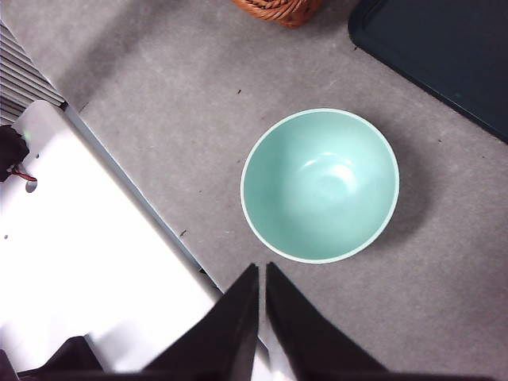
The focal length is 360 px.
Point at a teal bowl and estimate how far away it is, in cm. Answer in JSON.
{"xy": [319, 185], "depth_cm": 32.1}
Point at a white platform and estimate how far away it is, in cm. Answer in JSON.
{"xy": [80, 263], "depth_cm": 39.2}
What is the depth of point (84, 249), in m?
0.394
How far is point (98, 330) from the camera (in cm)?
36.4
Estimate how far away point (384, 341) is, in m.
0.278
